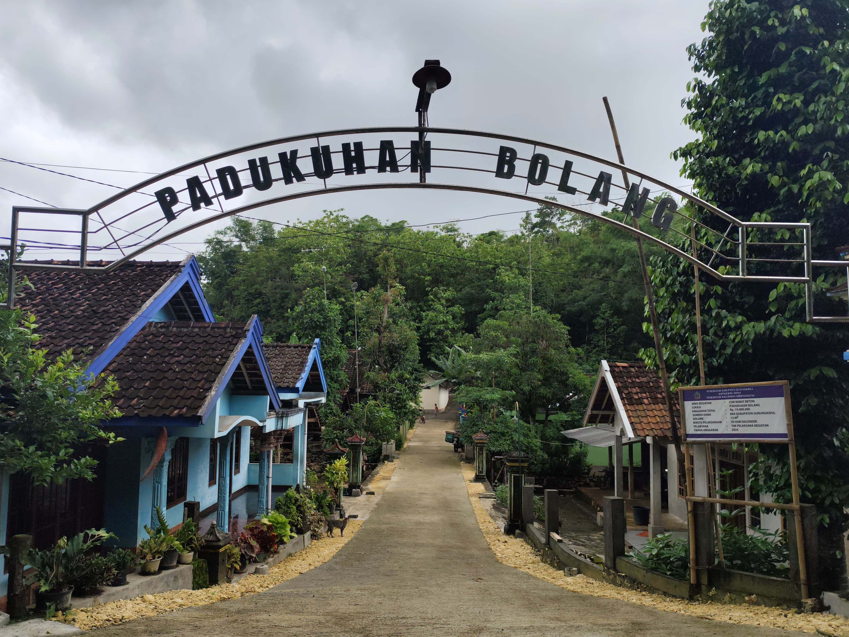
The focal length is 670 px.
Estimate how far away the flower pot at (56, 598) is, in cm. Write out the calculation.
Opposite edges: (35, 598), (71, 598)
Actual size ≈ 35.9 cm
Size in the image = 71 - 35 = 36 px
Distance = focal length × actual size / size in the image = 670 × 35.9 / 36 = 668.1 cm
